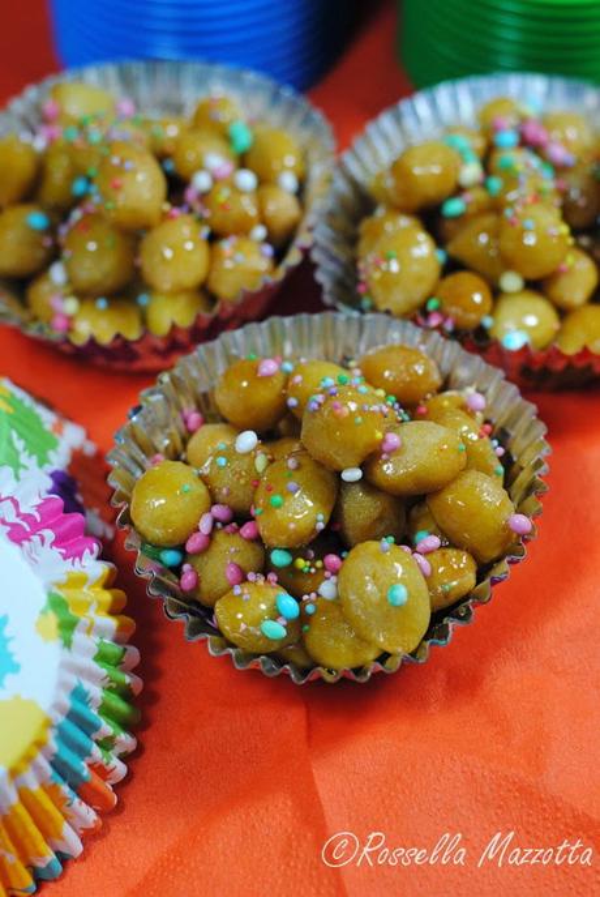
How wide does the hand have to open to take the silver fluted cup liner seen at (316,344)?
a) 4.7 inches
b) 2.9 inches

b

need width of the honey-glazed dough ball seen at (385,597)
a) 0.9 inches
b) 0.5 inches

b

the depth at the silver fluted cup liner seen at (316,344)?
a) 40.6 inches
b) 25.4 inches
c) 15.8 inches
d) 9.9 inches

d

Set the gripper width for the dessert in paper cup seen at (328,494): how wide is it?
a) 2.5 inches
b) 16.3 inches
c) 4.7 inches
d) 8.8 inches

a

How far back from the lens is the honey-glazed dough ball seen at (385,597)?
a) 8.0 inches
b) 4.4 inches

a

